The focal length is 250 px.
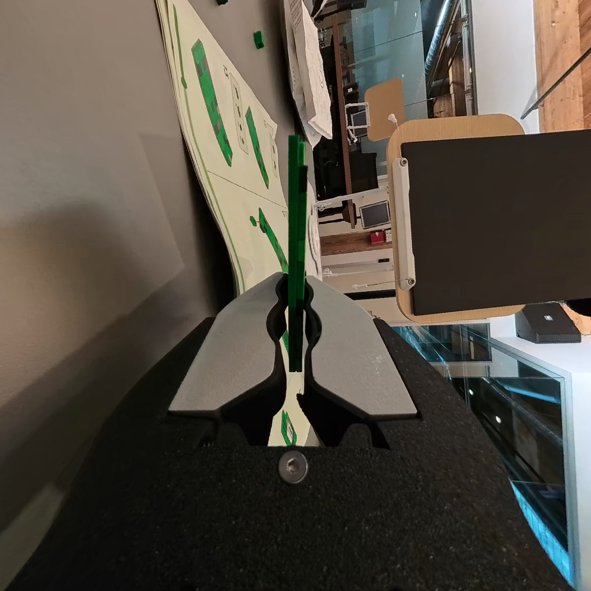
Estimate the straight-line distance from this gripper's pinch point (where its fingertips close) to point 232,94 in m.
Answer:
0.164

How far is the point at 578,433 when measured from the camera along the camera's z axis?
2124 millimetres

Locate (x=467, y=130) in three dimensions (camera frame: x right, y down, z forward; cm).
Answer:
(28.6, -27.4, 41.2)

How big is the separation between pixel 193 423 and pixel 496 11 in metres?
5.359

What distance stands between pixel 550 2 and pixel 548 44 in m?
0.469

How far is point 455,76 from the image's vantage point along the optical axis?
3.728 meters

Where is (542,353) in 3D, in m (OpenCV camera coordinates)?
(2.626, 0.618, 2.639)

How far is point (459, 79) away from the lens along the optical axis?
12.099ft

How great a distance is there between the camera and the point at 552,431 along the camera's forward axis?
2.983 m

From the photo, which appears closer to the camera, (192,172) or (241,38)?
(192,172)

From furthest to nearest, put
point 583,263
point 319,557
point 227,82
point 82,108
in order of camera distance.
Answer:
1. point 583,263
2. point 227,82
3. point 82,108
4. point 319,557

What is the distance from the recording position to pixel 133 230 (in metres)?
0.100

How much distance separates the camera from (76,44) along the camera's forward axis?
3.30 inches

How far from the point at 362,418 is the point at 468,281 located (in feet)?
1.492

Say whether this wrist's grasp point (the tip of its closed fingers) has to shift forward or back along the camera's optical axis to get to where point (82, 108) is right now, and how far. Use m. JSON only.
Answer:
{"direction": "back", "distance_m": 0.059}

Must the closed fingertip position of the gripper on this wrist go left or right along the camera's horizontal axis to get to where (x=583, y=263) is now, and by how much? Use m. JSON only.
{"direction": "right", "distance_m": 0.497}

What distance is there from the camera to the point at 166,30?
4.94 inches

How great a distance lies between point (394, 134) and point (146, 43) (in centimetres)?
40.3

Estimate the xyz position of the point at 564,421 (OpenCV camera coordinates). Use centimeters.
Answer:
(240.0, 112.5, 220.8)

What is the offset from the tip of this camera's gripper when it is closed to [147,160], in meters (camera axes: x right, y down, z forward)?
(-0.065, -0.050, -0.034)

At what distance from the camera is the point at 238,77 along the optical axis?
0.206m

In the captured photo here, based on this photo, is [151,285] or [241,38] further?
[241,38]

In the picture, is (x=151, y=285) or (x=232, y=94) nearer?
(x=151, y=285)

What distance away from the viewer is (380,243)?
7.733 ft

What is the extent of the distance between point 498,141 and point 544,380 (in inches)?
141.33

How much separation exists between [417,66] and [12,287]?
5.021 m

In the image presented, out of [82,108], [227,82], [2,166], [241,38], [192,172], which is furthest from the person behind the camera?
[241,38]
